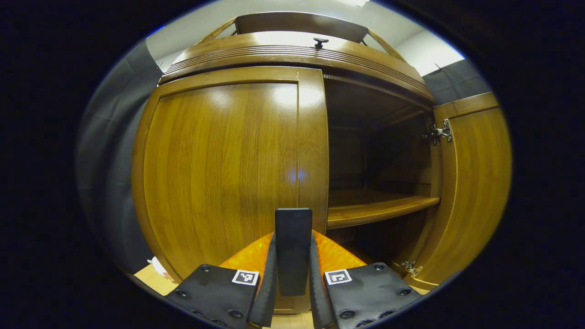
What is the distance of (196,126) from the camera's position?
0.133 metres

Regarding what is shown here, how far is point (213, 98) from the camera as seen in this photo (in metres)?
0.134

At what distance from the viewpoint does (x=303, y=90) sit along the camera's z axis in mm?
146

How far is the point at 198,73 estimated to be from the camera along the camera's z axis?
5.18 inches

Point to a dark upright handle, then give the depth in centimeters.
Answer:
(292,228), 11.6 centimeters

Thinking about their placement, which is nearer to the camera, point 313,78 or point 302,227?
point 302,227

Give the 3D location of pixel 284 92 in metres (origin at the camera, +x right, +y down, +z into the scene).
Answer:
(-0.008, -0.095, 0.144)

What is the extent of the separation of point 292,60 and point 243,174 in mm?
175

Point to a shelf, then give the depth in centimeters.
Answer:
(379, 208), 20.0 centimeters

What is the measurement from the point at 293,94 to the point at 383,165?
0.400 meters

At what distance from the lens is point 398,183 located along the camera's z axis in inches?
12.87

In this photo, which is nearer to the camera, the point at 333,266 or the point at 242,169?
the point at 333,266

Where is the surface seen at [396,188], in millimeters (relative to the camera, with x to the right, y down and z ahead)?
(297, 70, 331)

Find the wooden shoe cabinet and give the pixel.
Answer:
(292, 55)

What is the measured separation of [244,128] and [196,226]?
5.53 inches

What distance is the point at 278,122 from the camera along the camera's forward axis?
144 millimetres

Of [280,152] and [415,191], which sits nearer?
[280,152]

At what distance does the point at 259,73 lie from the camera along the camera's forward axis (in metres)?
0.139

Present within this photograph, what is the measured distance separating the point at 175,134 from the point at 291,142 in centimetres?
13.9

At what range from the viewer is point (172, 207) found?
0.128 m
